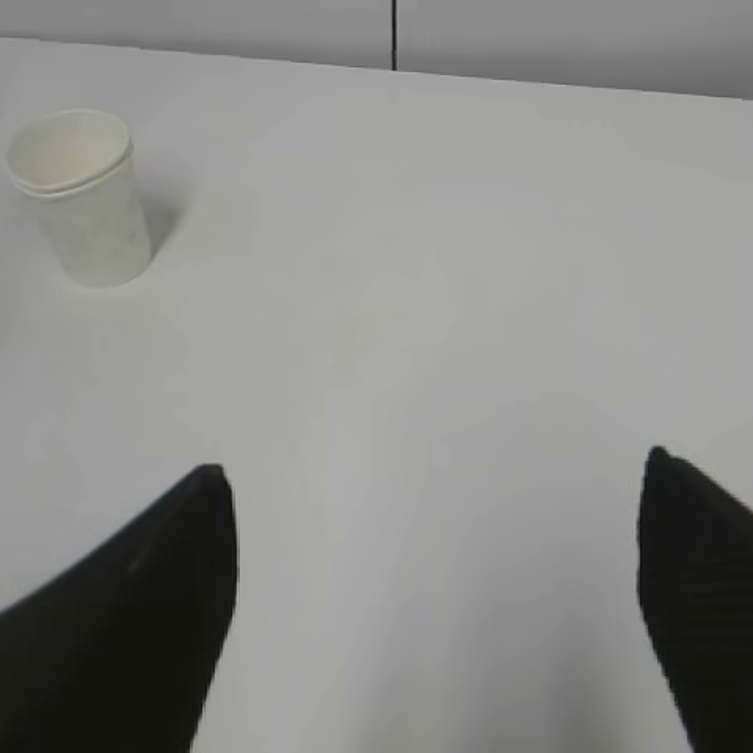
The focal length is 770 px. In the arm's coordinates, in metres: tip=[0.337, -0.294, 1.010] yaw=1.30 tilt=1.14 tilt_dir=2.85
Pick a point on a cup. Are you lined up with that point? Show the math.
Cup: at (82, 195)
Where the gripper would land, going straight down: below the image
Error right in the image: about -0.184 m
Error up in the image: about 0.291 m
Image right, in the arm's axes = (cos(yaw), sin(yaw)) = (cos(1.30), sin(1.30)) = (0.267, 0.964)
Image up, in the arm's axes = (-sin(yaw), cos(yaw)) = (-0.964, 0.267)
Move = error right * image right + error up * image up = -0.184 * (0.267, 0.964) + 0.291 * (-0.964, 0.267) = (-0.330, -0.100) m
Goal = tip + move = (0.337, -0.294) + (-0.330, -0.100) = (0.007, -0.394) m
Distance to move = sqrt((-0.330)^2 + (-0.100)^2) = 0.345 m
Lined up (within 0.02 m)? 0.345 >= 0.02, so no
